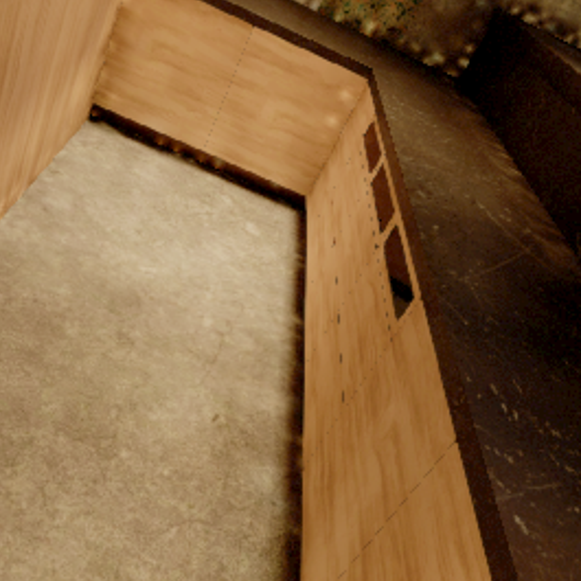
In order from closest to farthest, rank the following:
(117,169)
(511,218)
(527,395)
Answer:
(527,395)
(511,218)
(117,169)

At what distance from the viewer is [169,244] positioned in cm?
291

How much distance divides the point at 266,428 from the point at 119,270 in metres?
0.84

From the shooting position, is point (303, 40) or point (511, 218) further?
point (303, 40)

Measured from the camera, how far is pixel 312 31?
3511 millimetres

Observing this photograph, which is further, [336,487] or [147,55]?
[147,55]

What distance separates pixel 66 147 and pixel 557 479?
2675 mm

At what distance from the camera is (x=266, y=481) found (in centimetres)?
204

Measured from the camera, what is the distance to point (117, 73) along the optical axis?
342 centimetres

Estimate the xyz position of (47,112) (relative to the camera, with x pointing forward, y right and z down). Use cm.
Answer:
(261, -93, -66)

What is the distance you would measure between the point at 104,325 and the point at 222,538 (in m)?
0.85

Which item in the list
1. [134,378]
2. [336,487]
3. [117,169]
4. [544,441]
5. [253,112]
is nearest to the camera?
[544,441]

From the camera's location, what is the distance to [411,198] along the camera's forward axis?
2086mm

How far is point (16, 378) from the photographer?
6.30 feet

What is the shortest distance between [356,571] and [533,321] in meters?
0.73

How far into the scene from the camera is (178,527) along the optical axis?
1.76 m

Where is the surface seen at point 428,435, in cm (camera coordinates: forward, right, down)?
(139, 26, 29)

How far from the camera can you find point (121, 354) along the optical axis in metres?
2.21

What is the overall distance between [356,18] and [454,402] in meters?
3.24

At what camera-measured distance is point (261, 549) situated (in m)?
1.83

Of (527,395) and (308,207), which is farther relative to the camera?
(308,207)

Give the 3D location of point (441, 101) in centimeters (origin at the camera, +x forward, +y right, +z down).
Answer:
(346, 69, -87)

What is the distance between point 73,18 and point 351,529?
6.47 feet
